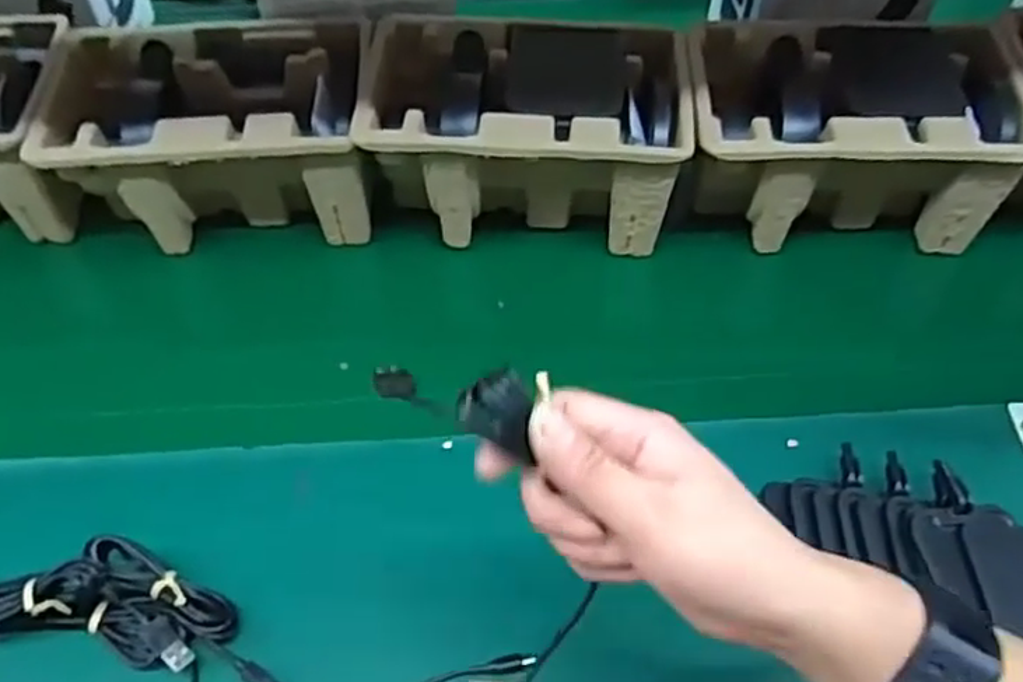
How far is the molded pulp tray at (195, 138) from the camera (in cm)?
63.3
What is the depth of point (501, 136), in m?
0.575
